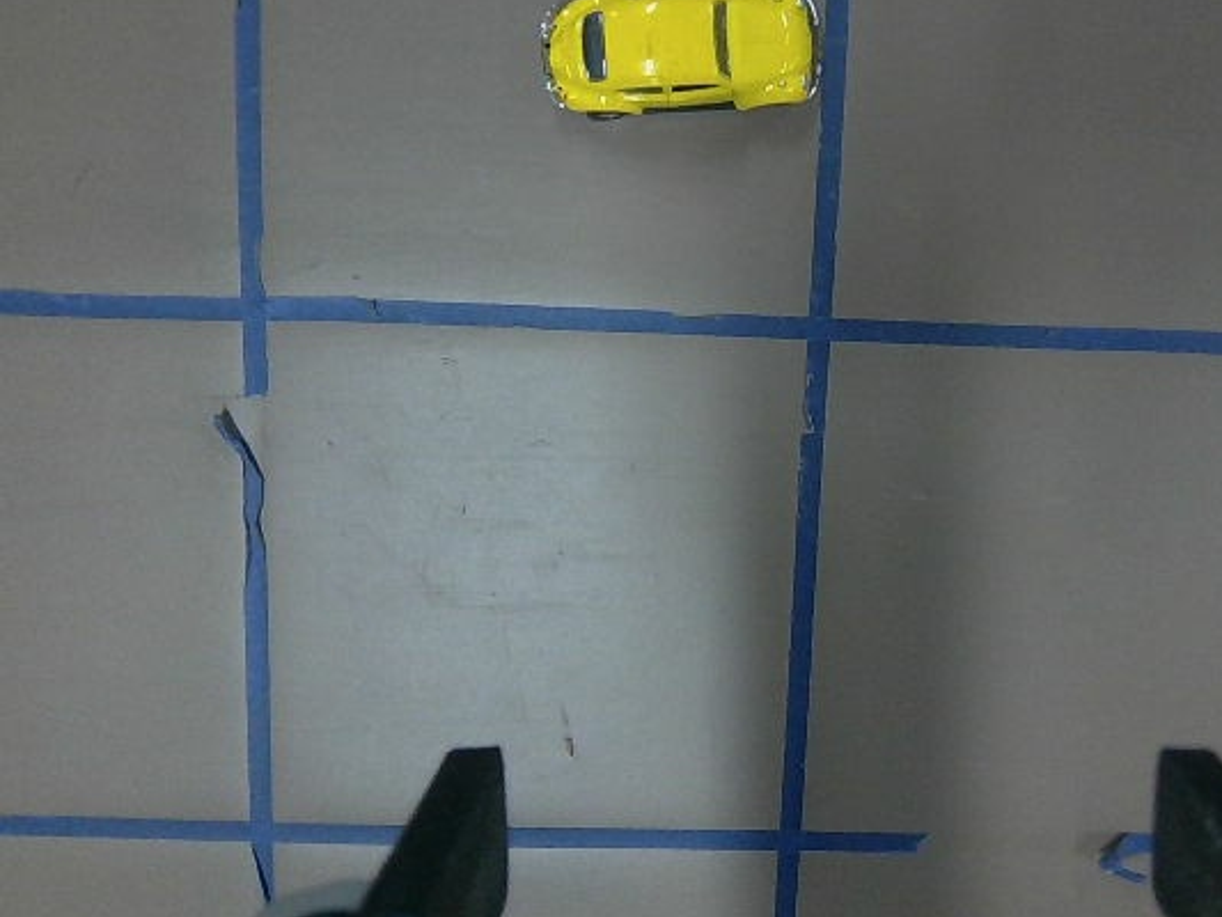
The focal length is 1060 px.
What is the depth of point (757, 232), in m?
0.456
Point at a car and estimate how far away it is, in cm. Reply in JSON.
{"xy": [620, 51], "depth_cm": 41.4}
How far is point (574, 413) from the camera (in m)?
0.463
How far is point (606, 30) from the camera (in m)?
0.414
